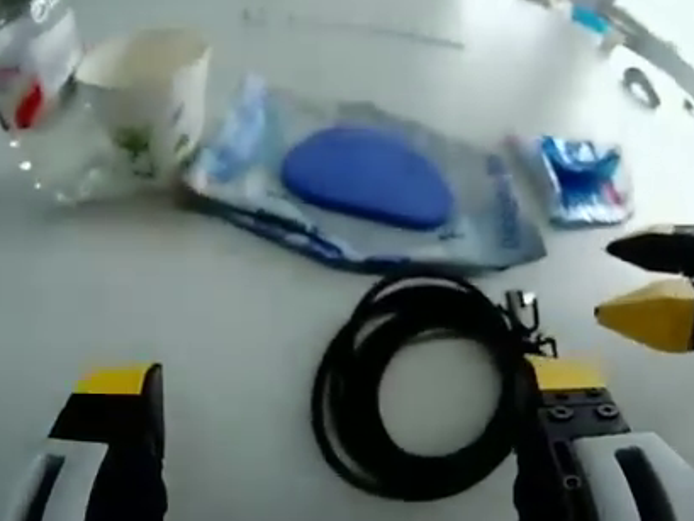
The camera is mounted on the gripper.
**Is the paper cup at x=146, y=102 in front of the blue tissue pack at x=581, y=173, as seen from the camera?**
Yes

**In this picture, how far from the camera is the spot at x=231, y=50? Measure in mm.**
300 mm

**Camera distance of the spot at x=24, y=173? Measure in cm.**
17.8 cm

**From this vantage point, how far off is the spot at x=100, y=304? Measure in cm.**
15.3 cm

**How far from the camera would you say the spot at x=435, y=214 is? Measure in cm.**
21.5 cm

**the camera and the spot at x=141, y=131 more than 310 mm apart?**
No

